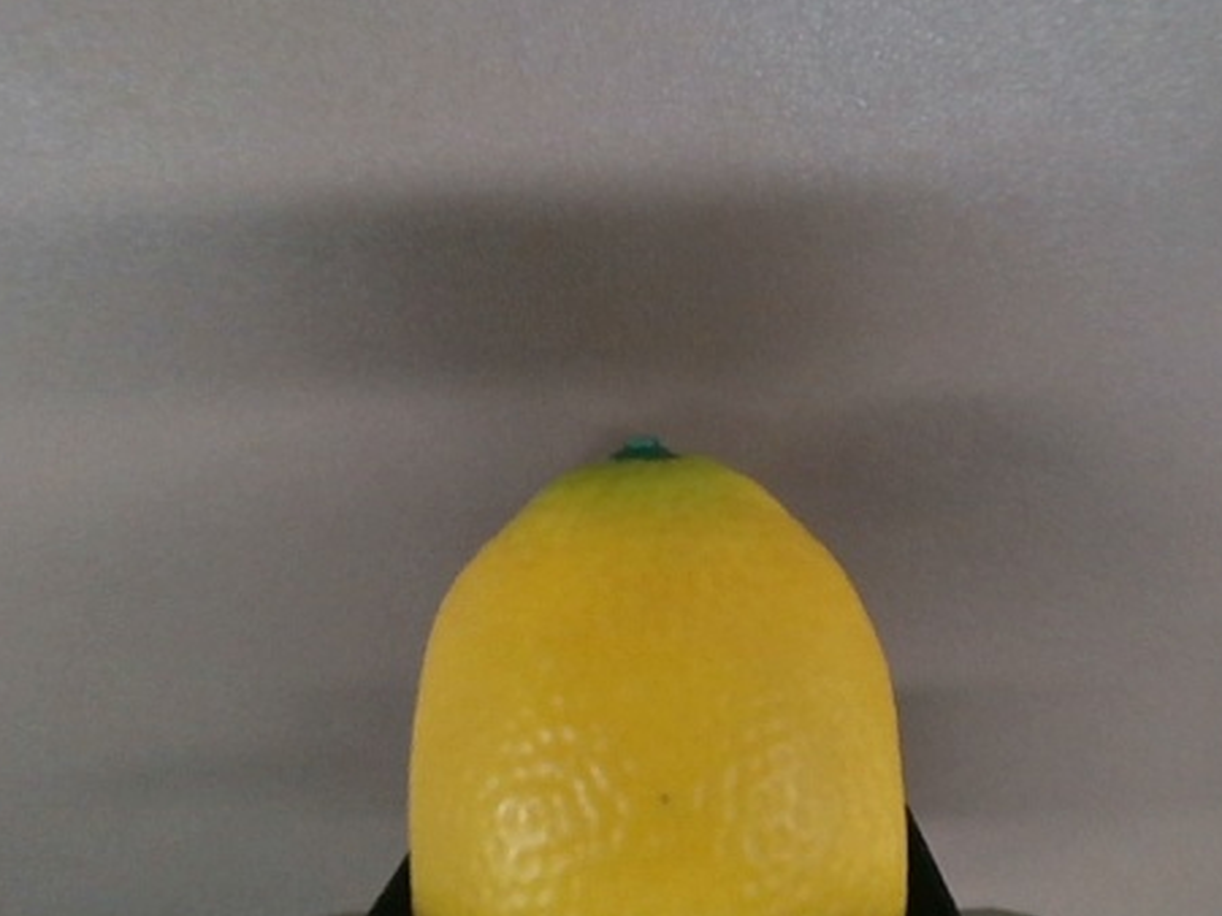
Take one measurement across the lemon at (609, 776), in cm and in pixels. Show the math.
True size ≈ 5.5 cm
Endpoints: (413, 776), (900, 776)
Apparent size = 900 - 413 = 487 px
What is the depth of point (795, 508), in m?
0.165
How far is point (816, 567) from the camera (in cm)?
12.7
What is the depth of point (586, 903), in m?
0.104
